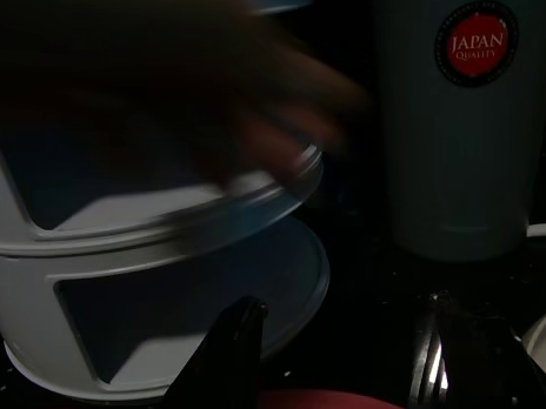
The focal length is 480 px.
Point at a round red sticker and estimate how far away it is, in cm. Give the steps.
Pixel: (477, 39)
Opposite edges: (477, 2), (477, 85)
Apparent size = 85 - 2 = 83 px
Real size ≈ 4.4 cm
Depth = focal length × real size / apparent size = 480 × 4.4 / 83 = 25.4 cm
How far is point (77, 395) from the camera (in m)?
0.263
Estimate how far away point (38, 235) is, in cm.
21.6
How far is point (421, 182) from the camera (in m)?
0.332
